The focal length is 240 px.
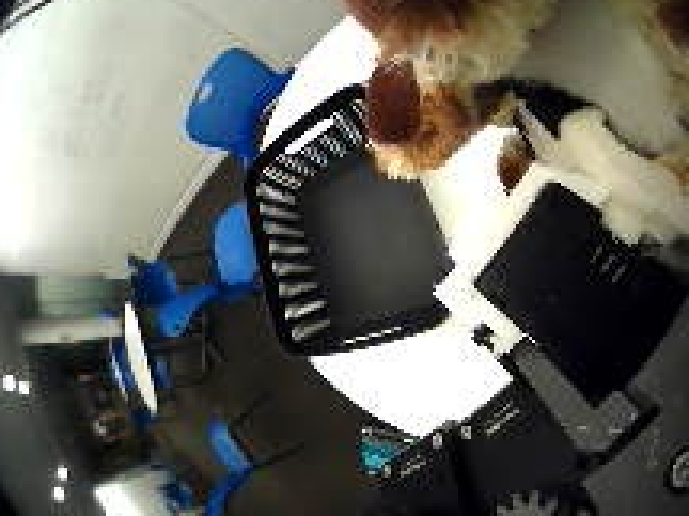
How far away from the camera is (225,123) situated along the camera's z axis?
893 mm

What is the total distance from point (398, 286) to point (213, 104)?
105.9 cm

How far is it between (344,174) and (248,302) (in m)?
1.782

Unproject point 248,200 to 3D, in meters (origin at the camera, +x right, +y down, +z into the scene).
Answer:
(-0.180, -0.105, 0.432)

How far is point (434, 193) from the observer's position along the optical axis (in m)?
0.375

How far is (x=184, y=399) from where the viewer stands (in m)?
2.903

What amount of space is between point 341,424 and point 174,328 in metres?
1.214

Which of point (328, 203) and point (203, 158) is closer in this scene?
point (328, 203)

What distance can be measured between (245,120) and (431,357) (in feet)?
3.623

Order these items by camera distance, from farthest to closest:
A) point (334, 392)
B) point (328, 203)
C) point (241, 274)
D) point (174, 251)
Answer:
point (174, 251), point (334, 392), point (241, 274), point (328, 203)

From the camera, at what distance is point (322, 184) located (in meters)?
0.501

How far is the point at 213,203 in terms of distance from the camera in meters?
2.309

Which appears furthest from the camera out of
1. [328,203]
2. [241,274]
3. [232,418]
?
[232,418]

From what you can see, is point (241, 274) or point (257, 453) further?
point (257, 453)

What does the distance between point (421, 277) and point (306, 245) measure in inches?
10.06

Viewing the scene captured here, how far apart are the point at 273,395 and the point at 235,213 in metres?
1.455

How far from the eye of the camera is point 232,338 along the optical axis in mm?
2097

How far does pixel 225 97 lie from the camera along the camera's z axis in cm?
85.7

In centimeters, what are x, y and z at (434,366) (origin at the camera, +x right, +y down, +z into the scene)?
(14.7, 18.5, 36.9)

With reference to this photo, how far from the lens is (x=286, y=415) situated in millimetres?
1711

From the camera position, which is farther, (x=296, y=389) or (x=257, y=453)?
(x=257, y=453)

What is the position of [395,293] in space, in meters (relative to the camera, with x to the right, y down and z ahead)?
(0.087, 0.061, 0.406)

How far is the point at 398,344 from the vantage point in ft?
1.332
